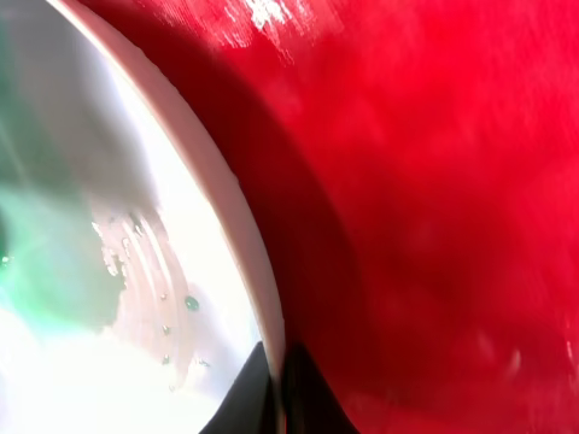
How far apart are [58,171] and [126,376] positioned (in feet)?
0.237

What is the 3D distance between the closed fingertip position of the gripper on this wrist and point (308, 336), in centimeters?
0.9

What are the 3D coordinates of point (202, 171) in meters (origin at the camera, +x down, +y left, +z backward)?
(-0.009, 0.018, -0.082)

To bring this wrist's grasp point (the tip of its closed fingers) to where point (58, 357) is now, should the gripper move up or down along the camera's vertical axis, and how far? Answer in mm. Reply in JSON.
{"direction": "down", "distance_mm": 19}

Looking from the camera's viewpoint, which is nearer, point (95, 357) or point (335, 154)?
point (335, 154)

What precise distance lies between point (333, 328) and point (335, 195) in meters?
0.033

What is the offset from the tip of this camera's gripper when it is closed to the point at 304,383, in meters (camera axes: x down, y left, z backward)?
(-0.005, -0.005, 0.025)

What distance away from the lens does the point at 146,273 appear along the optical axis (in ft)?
0.361

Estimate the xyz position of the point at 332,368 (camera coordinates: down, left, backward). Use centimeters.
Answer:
(3.7, -1.0, -9.6)

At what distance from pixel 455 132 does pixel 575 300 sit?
35 millimetres

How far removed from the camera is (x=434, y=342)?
0.081 metres

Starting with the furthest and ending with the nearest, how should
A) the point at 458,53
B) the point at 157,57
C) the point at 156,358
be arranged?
1. the point at 156,358
2. the point at 157,57
3. the point at 458,53

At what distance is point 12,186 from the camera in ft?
0.401

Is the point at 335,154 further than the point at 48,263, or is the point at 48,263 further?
the point at 48,263

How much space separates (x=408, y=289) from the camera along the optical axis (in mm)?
80

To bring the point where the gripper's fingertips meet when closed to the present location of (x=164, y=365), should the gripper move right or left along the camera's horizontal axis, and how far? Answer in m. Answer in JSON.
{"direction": "left", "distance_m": 0.037}

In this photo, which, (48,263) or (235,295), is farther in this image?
(48,263)

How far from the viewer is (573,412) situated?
0.241ft

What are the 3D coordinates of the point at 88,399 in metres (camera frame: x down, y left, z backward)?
(0.068, 0.075, -0.143)

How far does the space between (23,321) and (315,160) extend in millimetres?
138

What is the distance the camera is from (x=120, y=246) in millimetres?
111

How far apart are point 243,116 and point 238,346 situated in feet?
0.189

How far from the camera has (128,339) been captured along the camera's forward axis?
0.125 m

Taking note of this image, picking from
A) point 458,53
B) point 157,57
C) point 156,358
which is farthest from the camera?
point 156,358

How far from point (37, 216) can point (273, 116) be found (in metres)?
0.089

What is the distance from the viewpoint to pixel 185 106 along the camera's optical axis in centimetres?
8.8

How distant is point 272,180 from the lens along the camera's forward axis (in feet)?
0.283
